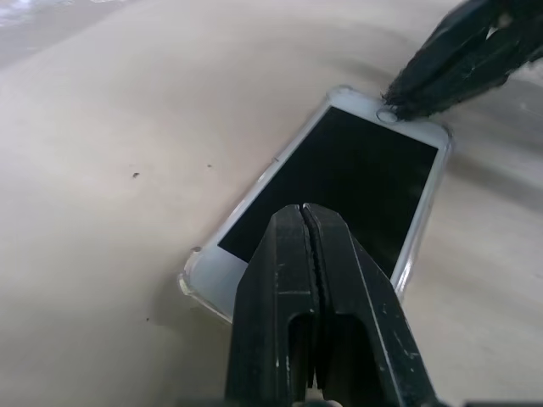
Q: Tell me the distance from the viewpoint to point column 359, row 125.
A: It's about 5.7 inches away.
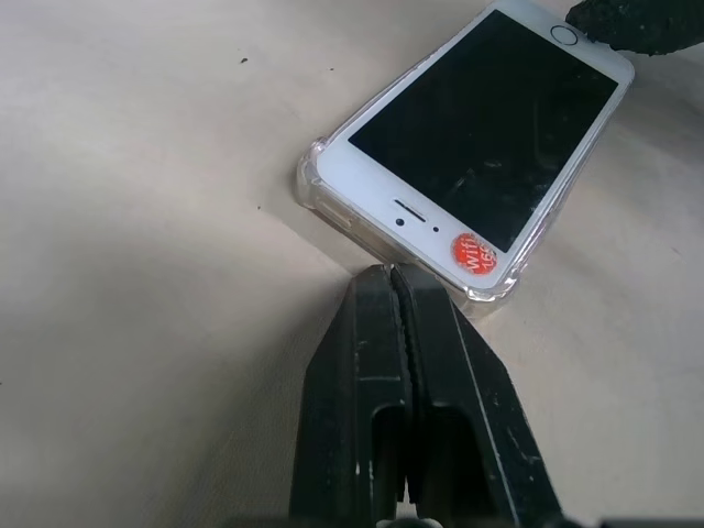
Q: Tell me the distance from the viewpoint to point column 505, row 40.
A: It's about 5.7 inches away.
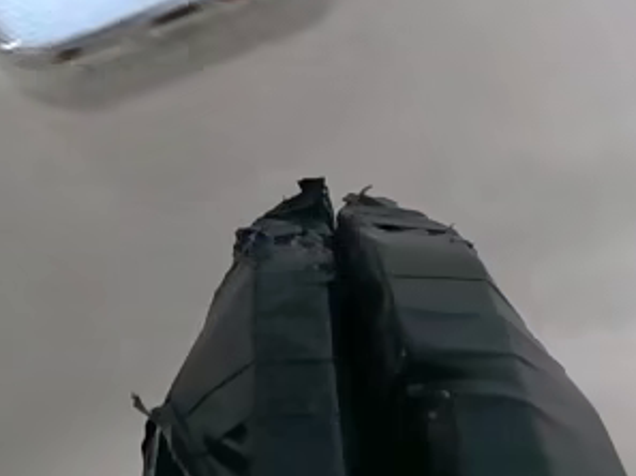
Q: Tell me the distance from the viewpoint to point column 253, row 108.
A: It's about 5.2 inches away.
